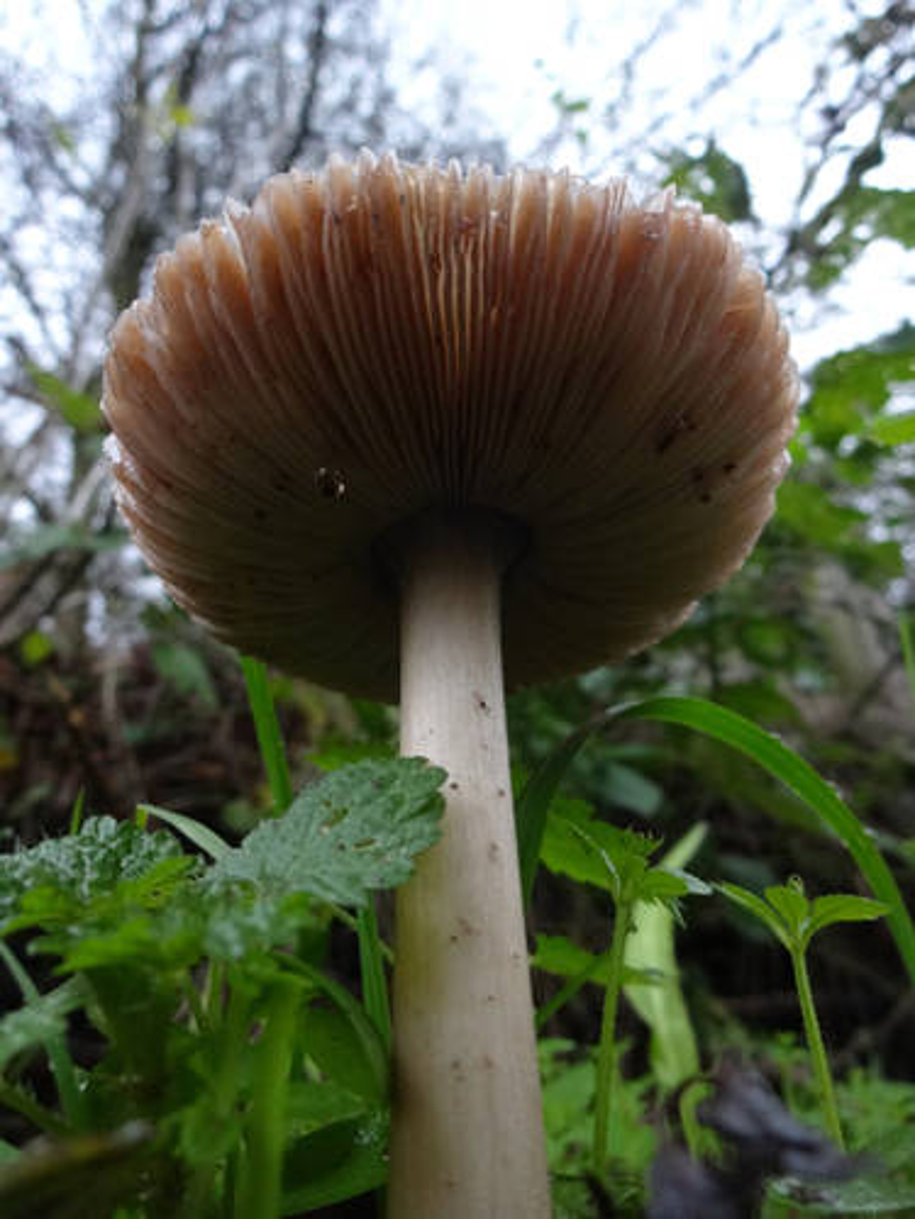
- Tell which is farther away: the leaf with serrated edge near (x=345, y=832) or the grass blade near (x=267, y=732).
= grass blade
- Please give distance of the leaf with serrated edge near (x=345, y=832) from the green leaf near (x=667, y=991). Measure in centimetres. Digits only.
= 15.4
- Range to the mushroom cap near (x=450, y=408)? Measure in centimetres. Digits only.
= 16.7
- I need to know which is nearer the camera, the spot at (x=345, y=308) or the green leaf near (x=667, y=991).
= spot at (x=345, y=308)
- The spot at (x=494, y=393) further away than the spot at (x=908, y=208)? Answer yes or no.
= No.
